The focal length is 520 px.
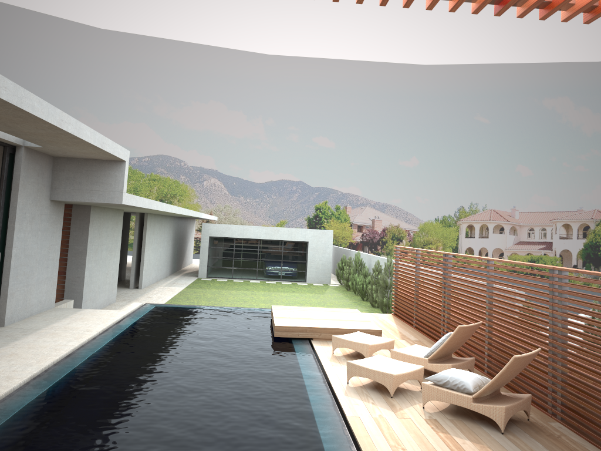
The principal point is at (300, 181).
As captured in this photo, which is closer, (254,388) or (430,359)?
(254,388)

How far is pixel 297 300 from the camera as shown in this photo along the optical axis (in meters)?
19.7

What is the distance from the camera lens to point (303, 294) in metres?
21.7

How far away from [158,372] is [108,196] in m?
5.05

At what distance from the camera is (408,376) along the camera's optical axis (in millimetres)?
6654

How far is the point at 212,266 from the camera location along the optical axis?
26621mm

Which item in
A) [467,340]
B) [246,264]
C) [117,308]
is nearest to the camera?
[467,340]

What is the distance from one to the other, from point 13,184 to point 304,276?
1892 cm

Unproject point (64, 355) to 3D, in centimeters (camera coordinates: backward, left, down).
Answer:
(-764, 347, 256)

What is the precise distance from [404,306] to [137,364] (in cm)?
681

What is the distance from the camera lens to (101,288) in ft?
49.2

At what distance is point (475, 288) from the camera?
836cm

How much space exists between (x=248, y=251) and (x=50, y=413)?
21.5 metres

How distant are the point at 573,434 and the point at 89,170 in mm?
9660

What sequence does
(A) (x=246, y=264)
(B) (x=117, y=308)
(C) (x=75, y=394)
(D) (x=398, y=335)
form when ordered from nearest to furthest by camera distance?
1. (C) (x=75, y=394)
2. (D) (x=398, y=335)
3. (B) (x=117, y=308)
4. (A) (x=246, y=264)

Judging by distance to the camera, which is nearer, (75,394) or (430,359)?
(75,394)

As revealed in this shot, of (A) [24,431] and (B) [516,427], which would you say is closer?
(A) [24,431]

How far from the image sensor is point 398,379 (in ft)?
21.3

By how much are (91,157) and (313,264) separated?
17596 mm

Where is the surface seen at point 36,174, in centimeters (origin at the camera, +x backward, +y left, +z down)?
(-1020, 519, -14)

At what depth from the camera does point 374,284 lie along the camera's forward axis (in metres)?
18.9

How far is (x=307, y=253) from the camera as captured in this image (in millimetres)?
27004

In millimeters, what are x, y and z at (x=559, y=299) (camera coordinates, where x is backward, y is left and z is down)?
(-6013, -2997, 1359)
